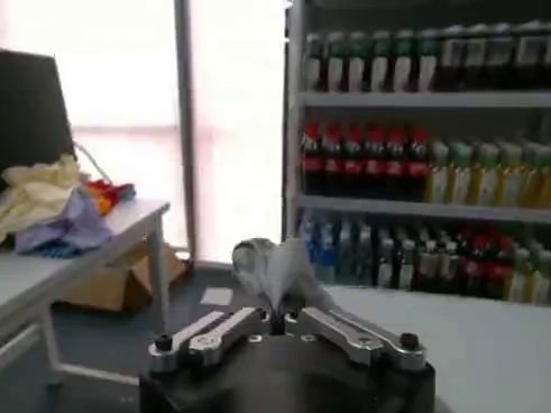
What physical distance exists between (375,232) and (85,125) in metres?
1.742

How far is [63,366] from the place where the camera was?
1.311 meters

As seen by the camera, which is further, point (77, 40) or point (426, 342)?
point (77, 40)

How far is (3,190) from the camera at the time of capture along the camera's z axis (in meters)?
0.819

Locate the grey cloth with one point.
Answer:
(274,269)

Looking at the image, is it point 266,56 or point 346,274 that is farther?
point 266,56

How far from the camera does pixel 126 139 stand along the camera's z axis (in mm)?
2098

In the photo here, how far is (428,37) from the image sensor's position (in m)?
1.217

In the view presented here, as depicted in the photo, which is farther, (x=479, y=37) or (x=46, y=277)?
(x=479, y=37)

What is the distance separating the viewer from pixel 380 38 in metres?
1.236

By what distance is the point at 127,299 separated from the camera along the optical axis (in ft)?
5.885

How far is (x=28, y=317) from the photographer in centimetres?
58.6

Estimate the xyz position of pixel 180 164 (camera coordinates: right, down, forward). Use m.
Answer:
(-0.544, -0.239, 2.077)

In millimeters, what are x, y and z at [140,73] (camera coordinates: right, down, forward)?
(-738, -727, 1983)

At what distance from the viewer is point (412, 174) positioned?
4.224 ft

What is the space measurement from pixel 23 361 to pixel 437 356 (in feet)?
5.386

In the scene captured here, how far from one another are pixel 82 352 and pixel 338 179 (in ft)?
4.212

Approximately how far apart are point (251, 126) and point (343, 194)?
81.3cm
